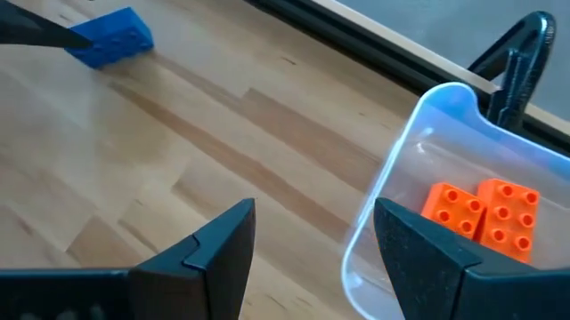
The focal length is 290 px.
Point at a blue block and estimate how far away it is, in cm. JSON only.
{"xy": [118, 31], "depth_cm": 24.1}
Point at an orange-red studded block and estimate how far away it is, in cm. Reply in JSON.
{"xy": [454, 208], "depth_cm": 20.5}
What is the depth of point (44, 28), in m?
0.206
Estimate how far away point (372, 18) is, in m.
0.262
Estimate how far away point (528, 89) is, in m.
0.204
